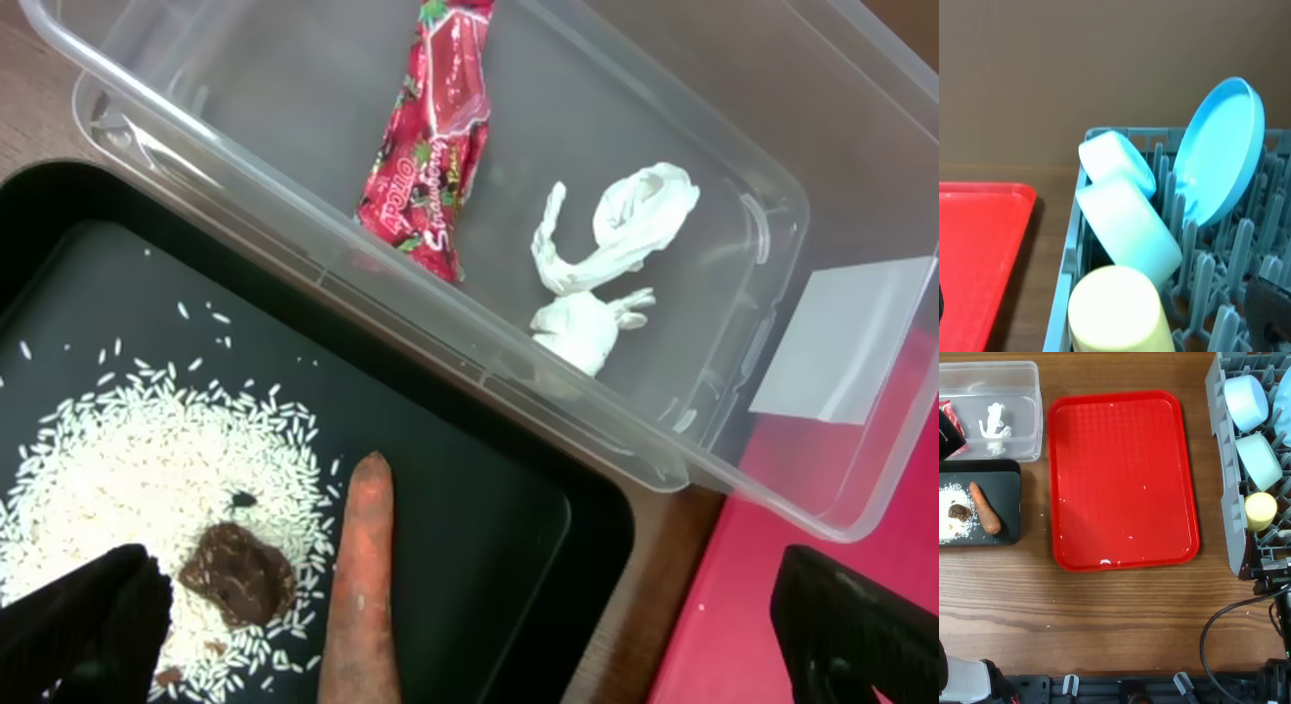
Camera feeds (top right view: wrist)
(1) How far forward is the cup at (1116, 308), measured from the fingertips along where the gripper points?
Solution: 7 cm
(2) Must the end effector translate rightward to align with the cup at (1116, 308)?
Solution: Yes
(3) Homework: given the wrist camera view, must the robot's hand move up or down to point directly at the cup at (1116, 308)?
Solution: Down
